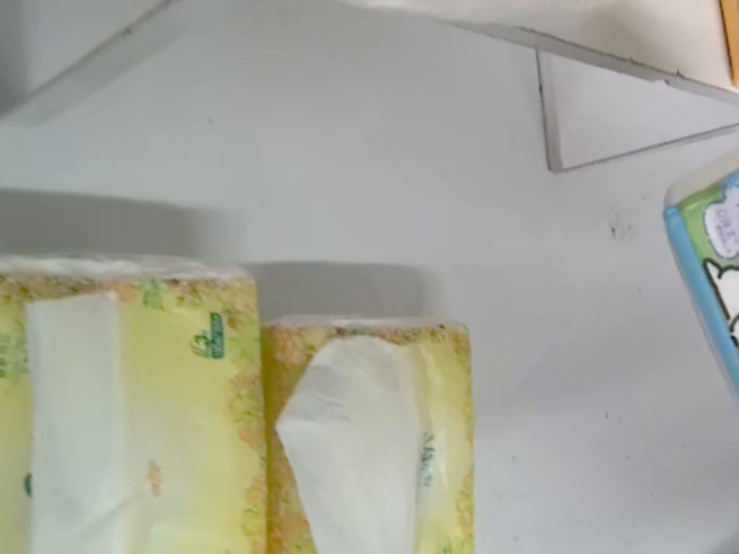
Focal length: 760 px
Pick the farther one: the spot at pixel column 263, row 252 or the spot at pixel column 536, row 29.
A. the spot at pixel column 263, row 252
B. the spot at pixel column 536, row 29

A. the spot at pixel column 263, row 252

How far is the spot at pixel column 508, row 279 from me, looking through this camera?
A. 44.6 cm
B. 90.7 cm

A. 44.6 cm

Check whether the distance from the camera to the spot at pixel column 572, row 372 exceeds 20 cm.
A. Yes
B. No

A. Yes

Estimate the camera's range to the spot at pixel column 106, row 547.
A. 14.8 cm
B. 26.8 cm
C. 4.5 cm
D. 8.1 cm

B. 26.8 cm

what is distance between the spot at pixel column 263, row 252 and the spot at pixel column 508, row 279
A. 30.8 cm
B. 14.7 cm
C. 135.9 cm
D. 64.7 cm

B. 14.7 cm

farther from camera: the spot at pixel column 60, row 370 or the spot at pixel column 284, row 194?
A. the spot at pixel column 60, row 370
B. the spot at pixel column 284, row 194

B. the spot at pixel column 284, row 194

